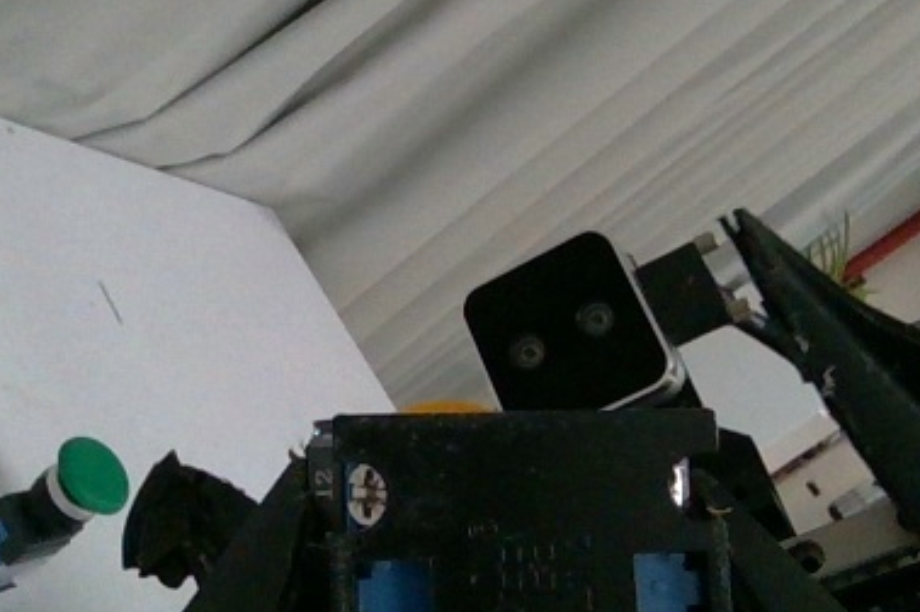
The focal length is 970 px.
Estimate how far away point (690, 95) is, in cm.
126.7
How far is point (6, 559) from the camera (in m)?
0.416
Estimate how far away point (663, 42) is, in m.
0.992
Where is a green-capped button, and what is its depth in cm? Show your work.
Location: (91, 469)
Opposite edges: (93, 440), (93, 511)
Span in the image = 511 − 440 = 71 px
True span ≈ 3.2 cm
Distance = focal length × true span ÷ span in the image = 970 × 3.2 ÷ 71 = 43.7 cm
